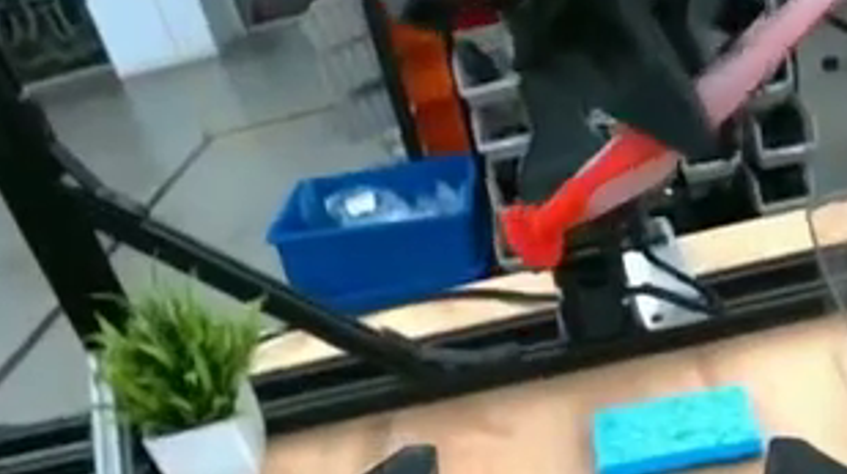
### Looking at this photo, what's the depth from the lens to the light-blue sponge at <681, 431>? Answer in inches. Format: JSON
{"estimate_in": 22.6}

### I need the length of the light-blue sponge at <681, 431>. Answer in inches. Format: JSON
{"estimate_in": 4.1}

